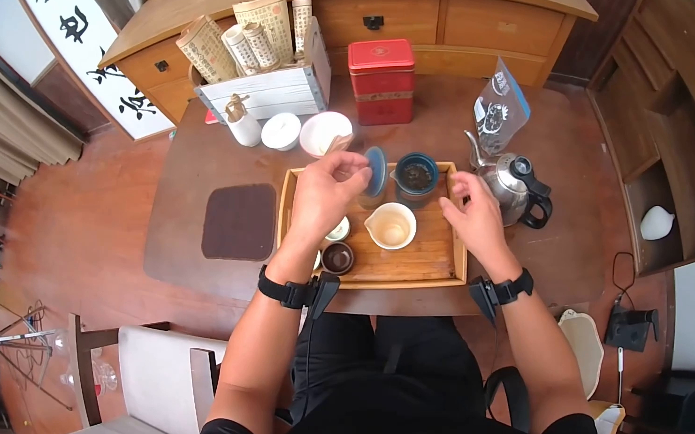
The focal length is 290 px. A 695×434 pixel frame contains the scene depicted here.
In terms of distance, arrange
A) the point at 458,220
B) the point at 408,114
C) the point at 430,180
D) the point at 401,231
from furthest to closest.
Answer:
the point at 408,114 > the point at 401,231 > the point at 430,180 > the point at 458,220

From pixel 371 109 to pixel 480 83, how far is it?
29.2 centimetres

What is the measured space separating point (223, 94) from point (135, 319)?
1.37 m

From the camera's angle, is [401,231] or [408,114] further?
[408,114]

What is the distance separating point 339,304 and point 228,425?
0.37 meters

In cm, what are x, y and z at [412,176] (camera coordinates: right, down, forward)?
(11.5, -7.2, 50.4)

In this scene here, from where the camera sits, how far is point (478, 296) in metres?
0.41

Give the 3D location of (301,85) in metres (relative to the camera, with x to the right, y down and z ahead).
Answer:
(-0.102, -0.283, 0.575)

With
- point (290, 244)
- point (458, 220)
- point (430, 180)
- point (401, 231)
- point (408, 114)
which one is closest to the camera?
point (290, 244)

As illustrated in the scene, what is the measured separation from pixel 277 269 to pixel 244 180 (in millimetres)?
380

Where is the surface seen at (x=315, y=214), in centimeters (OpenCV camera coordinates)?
(-3.9, -0.3, 34.4)

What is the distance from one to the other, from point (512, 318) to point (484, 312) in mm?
52

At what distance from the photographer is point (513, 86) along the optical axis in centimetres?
43.9

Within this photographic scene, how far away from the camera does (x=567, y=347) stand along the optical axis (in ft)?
0.94

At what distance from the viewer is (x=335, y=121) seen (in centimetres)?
61.9

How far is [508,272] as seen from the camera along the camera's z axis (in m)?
0.36

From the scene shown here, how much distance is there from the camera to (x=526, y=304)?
1.113 feet

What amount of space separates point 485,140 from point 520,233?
220 mm

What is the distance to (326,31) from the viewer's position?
704 mm

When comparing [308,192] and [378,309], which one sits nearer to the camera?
[308,192]

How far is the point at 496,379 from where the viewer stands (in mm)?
503

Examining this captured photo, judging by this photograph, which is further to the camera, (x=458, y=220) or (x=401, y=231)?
(x=401, y=231)

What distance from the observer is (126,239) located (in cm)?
141.2
